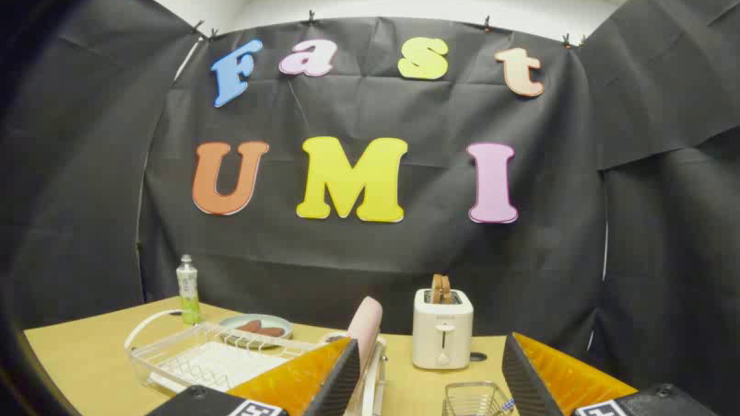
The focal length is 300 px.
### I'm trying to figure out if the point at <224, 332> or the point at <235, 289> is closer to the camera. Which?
point at <224, 332>

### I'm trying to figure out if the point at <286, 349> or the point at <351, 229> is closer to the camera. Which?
point at <286, 349>

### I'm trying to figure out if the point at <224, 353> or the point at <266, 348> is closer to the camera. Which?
point at <224, 353>

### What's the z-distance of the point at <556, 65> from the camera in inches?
36.2

